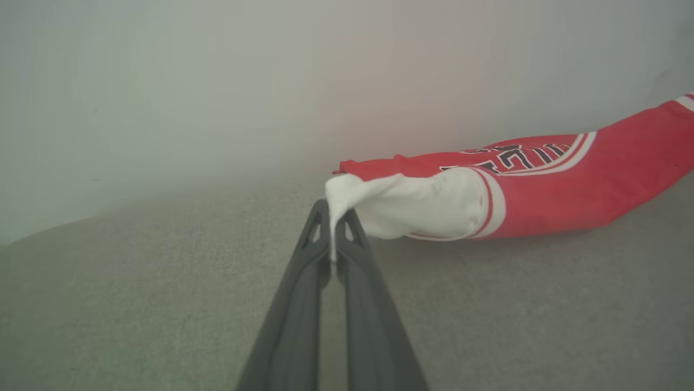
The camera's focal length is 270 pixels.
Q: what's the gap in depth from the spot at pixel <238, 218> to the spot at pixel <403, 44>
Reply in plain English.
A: Relative to the spot at pixel <238, 218>, the spot at pixel <403, 44> is further back by 102 millimetres.
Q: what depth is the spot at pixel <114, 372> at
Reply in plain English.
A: The picture puts the spot at pixel <114, 372> at a depth of 155 millimetres.
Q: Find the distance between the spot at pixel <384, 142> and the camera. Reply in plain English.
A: The distance from the camera to the spot at pixel <384, 142> is 457 millimetres.
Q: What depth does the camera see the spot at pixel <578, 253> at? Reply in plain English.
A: From the viewpoint of this photo, the spot at pixel <578, 253> is 214 millimetres away.
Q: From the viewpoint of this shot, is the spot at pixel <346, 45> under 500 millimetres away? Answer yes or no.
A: yes
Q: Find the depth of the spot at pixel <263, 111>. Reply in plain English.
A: In this image, the depth of the spot at pixel <263, 111> is roughly 395 millimetres.
